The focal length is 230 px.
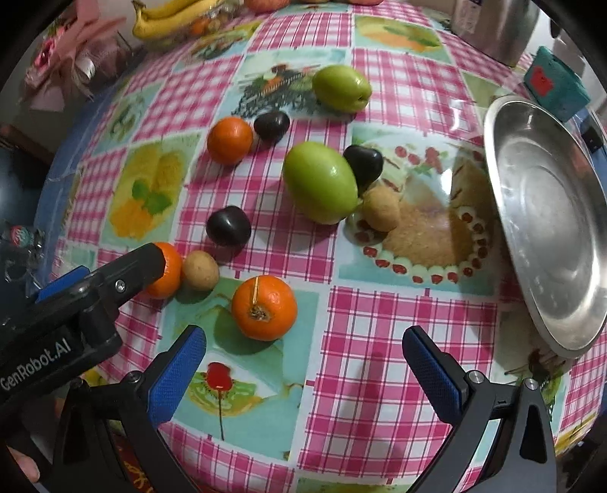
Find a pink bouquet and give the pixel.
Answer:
[64, 61]

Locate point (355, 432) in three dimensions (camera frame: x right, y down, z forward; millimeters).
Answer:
(33, 106, 113)

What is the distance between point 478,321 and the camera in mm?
121

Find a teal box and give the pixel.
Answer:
[555, 85]

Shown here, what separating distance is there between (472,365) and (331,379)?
0.097 metres

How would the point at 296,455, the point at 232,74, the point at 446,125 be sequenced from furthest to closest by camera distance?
1. the point at 232,74
2. the point at 446,125
3. the point at 296,455

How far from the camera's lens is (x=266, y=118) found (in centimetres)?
14.7

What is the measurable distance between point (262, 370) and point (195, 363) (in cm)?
5.2

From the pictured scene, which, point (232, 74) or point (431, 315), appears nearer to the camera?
point (431, 315)

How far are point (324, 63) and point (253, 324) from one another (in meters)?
0.240

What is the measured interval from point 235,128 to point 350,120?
8.8cm

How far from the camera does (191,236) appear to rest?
16.3 cm

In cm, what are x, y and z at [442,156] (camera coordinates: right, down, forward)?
(10.6, -8.0, 14.1)

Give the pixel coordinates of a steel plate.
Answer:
(549, 227)

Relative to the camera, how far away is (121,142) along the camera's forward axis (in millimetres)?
205

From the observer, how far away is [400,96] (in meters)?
0.153

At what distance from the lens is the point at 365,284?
139 millimetres

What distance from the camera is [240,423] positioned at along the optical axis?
125 millimetres

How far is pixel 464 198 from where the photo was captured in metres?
0.135

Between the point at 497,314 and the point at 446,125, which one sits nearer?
the point at 497,314
